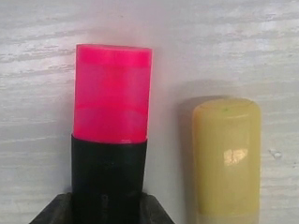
Prompt: Please tell me the depth of the pink cap near [112, 92] as seen from the camera. (Unit: centimeters) Round it.
Response: roughly 12 cm

Prompt: Planning a pinch grasp: is the pink cap near [112, 92] narrower than the 6 cm finger gap?
Response: yep

